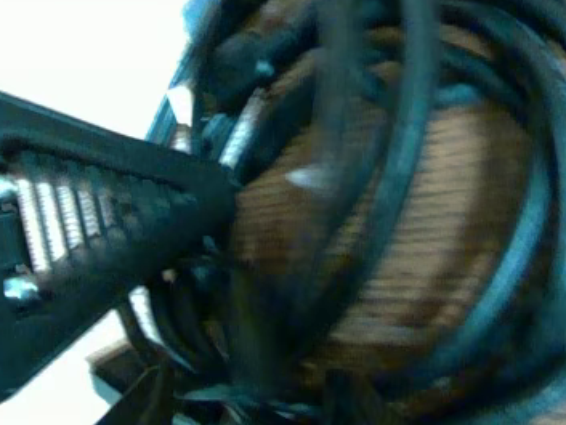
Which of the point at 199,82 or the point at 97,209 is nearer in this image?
the point at 97,209

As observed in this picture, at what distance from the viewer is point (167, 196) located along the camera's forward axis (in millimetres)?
135

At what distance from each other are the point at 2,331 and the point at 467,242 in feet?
0.321

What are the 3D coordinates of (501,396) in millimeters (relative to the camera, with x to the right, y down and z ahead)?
(43, 36, 104)

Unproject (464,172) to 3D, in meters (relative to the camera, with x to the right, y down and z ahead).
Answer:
(0.041, -0.009, 0.121)

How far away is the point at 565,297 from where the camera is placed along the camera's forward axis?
0.320 feet

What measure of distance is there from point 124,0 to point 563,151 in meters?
0.192

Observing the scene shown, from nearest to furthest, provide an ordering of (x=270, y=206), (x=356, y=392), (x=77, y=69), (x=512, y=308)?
(x=356, y=392) < (x=512, y=308) < (x=270, y=206) < (x=77, y=69)

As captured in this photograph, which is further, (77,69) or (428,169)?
(77,69)

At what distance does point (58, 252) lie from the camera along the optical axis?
0.110m

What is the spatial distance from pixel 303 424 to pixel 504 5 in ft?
0.332

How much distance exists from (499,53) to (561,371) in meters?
0.063

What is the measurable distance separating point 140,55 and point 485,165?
0.480ft

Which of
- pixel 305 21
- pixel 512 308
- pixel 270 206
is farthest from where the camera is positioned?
pixel 270 206

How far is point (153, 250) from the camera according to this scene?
0.128 m

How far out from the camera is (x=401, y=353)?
0.402ft

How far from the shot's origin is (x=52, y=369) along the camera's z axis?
209mm

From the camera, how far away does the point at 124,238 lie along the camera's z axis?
0.123 metres

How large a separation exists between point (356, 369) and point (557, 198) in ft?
0.199

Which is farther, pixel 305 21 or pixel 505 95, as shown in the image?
pixel 305 21

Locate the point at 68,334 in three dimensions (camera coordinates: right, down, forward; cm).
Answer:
(-4.5, 2.6, 10.7)

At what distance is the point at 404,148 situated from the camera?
101 millimetres

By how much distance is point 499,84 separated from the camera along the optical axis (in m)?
0.109
